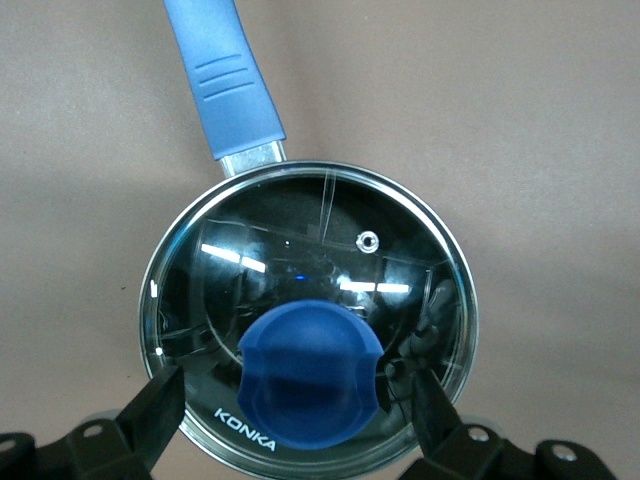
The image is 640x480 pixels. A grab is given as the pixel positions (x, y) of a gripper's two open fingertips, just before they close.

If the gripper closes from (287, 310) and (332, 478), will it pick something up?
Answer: No

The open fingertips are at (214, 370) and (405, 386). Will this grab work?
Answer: Yes

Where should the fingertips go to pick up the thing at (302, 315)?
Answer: [[224, 348], [397, 358]]

